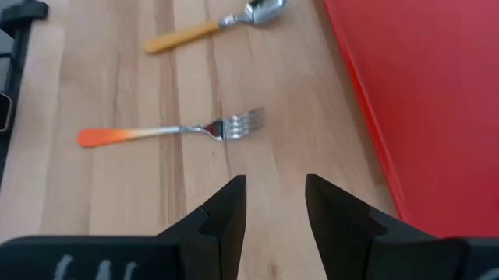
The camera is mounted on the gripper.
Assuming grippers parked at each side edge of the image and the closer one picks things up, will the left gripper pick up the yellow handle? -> Yes
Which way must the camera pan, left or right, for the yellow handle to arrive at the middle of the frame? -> Left
